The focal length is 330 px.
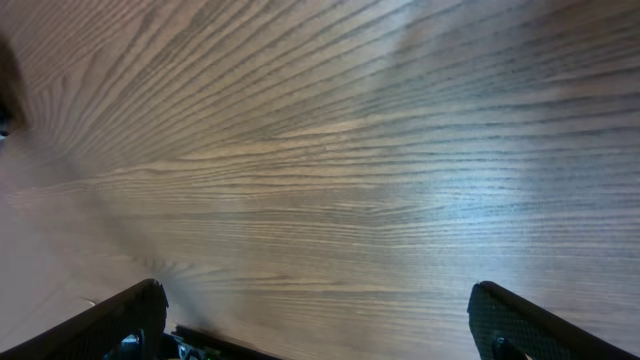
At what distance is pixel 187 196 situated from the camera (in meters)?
0.373

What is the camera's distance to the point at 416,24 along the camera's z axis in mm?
169

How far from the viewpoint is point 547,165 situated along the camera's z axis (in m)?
0.177

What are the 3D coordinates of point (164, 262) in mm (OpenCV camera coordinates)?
(-247, 136, 523)

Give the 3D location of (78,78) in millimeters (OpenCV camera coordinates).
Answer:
(-256, -108, 345)

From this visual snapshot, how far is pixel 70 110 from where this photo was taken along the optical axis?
1.285 feet

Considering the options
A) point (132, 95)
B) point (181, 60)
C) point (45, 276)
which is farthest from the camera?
point (45, 276)

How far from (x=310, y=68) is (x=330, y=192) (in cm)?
10.0

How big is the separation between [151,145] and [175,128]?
58mm

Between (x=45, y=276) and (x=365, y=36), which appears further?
(x=45, y=276)

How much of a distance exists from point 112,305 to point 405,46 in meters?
0.174

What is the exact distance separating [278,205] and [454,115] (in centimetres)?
17.6

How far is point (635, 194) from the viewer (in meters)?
0.165

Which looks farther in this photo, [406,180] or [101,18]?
[101,18]

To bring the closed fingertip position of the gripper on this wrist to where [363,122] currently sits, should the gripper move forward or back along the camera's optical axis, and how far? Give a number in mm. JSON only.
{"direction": "forward", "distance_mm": 120}

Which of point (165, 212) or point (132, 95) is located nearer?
point (132, 95)

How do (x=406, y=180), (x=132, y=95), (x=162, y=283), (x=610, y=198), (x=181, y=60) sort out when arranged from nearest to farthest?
1. (x=610, y=198)
2. (x=406, y=180)
3. (x=181, y=60)
4. (x=132, y=95)
5. (x=162, y=283)

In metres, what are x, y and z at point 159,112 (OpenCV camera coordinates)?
(-0.152, -0.064, 0.312)

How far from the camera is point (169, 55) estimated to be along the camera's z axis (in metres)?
0.264

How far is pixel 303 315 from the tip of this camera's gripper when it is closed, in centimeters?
33.6

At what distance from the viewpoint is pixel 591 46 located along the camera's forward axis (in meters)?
0.142

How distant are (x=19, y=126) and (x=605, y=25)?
681 millimetres

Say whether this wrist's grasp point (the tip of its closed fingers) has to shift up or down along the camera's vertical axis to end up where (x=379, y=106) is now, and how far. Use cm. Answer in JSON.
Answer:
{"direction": "up", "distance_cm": 8.0}

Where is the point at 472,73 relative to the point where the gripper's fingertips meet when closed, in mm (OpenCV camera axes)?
(82, -90, 75)

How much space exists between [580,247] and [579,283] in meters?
0.031

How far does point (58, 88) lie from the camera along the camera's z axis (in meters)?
0.377

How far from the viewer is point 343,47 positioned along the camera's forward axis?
19.4cm
